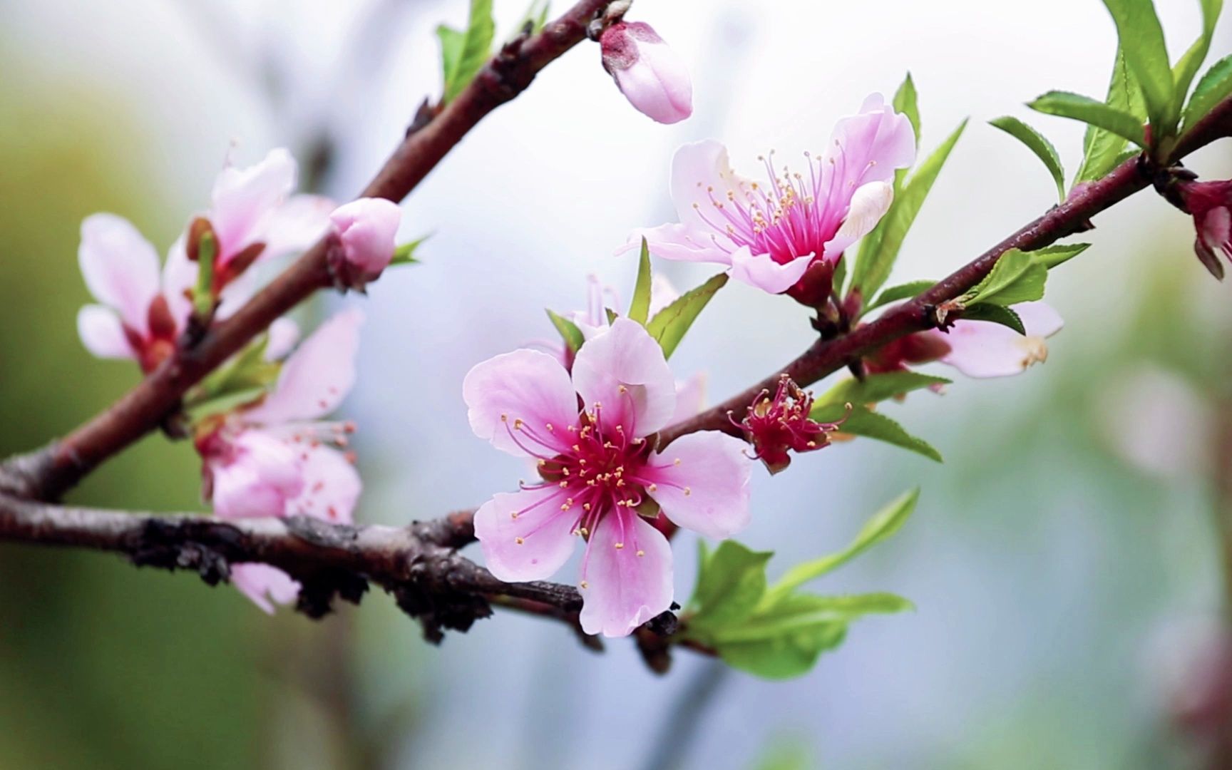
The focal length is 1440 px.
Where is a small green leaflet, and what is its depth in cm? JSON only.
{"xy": [898, 221], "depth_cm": 18.7}
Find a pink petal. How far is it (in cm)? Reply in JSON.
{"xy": [624, 575], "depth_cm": 16.8}
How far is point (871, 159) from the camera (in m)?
0.174
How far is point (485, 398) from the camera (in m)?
0.173
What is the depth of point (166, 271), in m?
0.249
